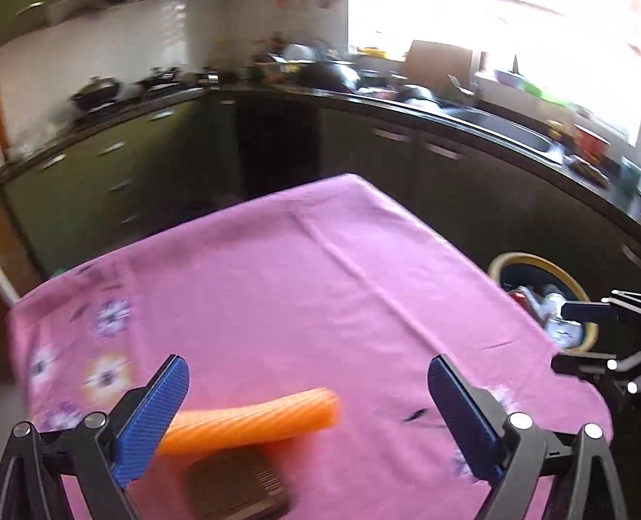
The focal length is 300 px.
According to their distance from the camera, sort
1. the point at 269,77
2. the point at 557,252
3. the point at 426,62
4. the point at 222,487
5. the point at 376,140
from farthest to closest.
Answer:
the point at 269,77
the point at 426,62
the point at 376,140
the point at 557,252
the point at 222,487

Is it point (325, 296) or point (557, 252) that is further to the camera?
point (557, 252)

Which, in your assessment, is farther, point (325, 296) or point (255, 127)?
point (255, 127)

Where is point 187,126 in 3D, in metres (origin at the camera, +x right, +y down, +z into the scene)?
(-0.757, -0.785, 1.486)

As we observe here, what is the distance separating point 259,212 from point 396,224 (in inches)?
8.17

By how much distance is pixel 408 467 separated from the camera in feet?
0.621

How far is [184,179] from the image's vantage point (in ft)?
5.401

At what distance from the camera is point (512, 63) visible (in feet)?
2.222

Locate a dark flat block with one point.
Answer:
(238, 497)

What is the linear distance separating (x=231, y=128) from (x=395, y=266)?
145.7 centimetres

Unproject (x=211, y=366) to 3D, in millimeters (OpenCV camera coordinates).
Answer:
(-105, 102, 261)

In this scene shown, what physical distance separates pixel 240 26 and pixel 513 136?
1.932 m

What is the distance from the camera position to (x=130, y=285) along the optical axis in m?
0.337

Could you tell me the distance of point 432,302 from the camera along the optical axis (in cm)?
32.8

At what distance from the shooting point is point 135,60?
1.382m

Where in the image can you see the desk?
(310, 289)

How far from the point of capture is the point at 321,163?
113.9cm

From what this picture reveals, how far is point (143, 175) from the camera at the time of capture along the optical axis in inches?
56.39

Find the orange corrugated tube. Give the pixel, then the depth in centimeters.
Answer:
[257,421], 17.5 centimeters

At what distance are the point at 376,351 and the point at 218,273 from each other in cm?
21.3
